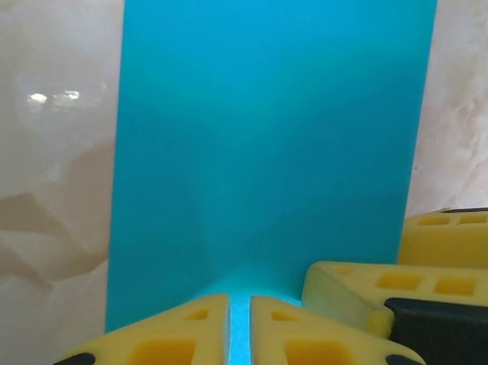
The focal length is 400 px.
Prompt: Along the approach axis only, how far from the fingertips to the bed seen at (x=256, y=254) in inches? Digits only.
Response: bed not visible

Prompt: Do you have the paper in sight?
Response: yes

